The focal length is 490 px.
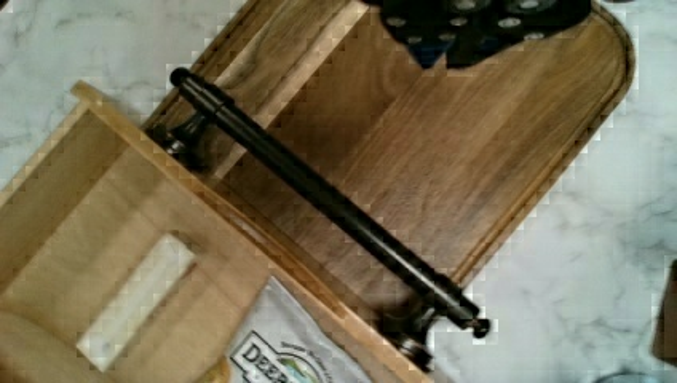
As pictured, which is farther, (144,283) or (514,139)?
(514,139)

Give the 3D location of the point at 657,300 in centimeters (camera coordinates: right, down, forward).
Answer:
(26.7, 9.8, 42.4)

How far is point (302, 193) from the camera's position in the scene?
1.213 feet

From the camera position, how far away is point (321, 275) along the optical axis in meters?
0.379

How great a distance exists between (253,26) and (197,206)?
17.5cm

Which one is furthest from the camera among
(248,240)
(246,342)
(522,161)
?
(522,161)

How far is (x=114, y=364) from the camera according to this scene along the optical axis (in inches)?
16.48

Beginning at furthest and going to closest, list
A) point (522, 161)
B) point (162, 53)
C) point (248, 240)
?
point (162, 53)
point (522, 161)
point (248, 240)

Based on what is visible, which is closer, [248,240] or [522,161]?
[248,240]

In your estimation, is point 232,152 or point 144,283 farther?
point 232,152

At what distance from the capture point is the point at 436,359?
429 millimetres

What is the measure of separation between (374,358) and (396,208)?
0.412ft

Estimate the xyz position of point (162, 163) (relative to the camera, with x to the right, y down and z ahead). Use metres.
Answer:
(-0.129, -0.016, 0.346)

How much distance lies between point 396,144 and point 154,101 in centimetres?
23.4

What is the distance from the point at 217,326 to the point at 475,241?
229 mm

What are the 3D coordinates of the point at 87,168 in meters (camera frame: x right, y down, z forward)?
(-0.214, -0.015, 0.408)

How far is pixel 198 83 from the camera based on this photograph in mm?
375

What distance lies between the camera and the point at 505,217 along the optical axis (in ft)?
1.363

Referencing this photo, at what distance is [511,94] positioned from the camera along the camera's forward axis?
42.7cm

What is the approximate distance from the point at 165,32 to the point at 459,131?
0.296 m

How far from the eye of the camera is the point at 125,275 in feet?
1.399

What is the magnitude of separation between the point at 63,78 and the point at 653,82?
0.549 metres

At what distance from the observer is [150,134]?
357 mm
